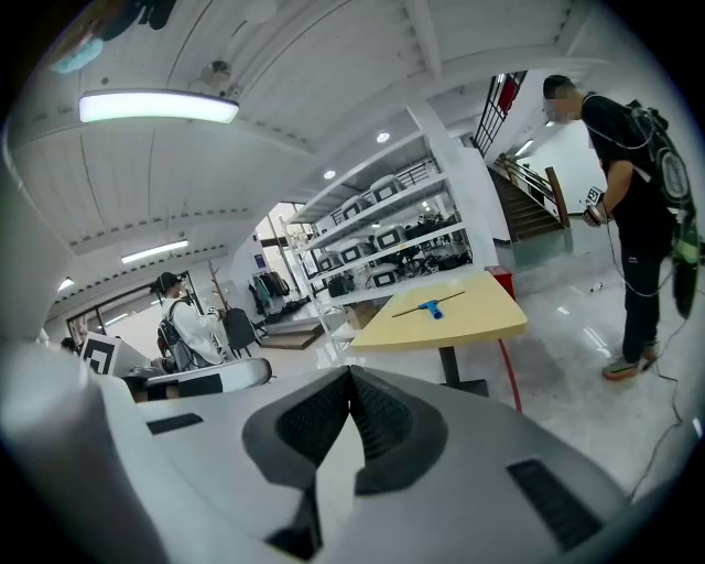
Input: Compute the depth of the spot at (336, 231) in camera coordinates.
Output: About 176.8 centimetres
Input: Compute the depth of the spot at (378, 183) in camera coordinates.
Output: About 144.8 centimetres
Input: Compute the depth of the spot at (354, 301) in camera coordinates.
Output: About 194.5 centimetres
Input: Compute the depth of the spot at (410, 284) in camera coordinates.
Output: About 161.4 centimetres
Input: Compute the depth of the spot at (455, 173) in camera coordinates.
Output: About 132.5 centimetres
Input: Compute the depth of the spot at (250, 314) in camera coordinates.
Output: About 427.7 centimetres
